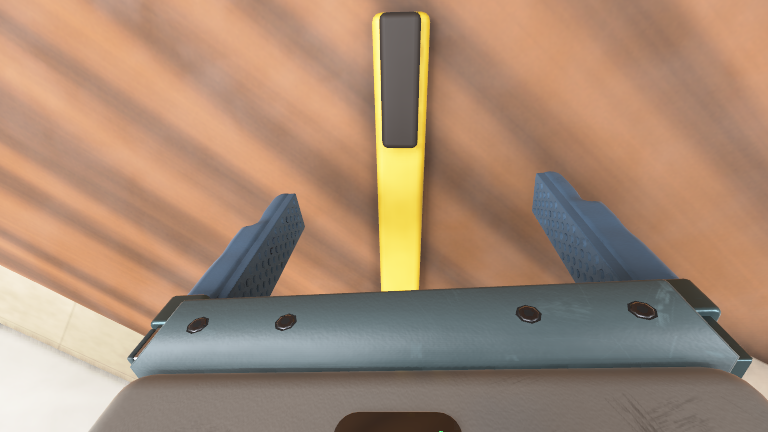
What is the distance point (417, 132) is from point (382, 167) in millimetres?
28

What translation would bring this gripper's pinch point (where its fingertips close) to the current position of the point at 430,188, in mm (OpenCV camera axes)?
(14, -9, 35)

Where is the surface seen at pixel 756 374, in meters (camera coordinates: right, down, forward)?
(0.227, 0.096, 0.207)

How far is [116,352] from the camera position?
166.1 cm

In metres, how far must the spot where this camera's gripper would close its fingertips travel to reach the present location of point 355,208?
0.06

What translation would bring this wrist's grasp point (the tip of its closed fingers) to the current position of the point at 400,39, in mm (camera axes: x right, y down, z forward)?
(-6, -69, -16)

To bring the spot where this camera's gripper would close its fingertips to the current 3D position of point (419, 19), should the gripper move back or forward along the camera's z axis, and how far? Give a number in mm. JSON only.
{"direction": "back", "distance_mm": 20}

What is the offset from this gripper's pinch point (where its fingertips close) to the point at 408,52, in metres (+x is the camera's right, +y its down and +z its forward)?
(-0.003, -0.065, -0.014)

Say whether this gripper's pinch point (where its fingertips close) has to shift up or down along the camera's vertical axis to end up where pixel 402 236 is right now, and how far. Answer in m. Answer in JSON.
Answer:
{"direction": "down", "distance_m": 0.019}

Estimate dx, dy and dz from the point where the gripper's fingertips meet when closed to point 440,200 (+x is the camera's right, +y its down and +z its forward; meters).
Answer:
(0.020, -0.002, 0.039)

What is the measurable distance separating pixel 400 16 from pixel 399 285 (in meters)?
0.15

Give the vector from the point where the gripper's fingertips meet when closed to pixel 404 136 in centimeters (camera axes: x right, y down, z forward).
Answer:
(-0.3, -3.3, 0.6)

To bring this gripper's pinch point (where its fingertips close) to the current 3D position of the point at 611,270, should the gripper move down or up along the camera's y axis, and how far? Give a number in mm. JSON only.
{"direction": "down", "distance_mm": 22}

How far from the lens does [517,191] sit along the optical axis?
19.4 centimetres

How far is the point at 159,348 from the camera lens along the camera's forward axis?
72 mm

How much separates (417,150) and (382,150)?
18 mm

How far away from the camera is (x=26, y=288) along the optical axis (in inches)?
58.23

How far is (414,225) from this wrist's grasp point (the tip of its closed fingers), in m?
0.04

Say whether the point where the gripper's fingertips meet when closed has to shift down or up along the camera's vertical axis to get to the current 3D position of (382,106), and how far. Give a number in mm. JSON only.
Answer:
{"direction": "up", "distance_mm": 46}

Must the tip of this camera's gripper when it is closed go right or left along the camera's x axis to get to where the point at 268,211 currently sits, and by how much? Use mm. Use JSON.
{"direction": "left", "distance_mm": 64}
